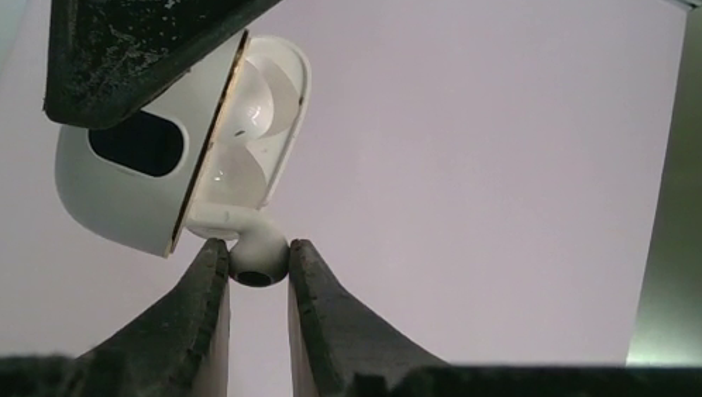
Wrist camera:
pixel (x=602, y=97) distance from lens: 959 millimeters.
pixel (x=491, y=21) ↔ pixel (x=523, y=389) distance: 928 millimeters.
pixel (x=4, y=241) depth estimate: 662 millimeters.
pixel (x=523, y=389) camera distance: 35 millimeters.
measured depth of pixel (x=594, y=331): 929 millimeters.
